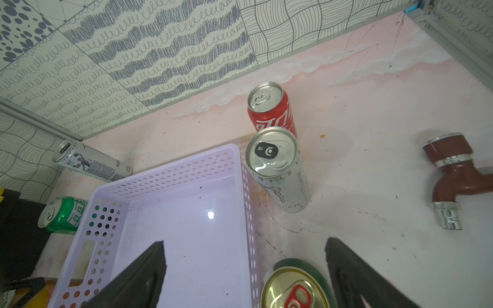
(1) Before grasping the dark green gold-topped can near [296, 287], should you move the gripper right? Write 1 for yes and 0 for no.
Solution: 1
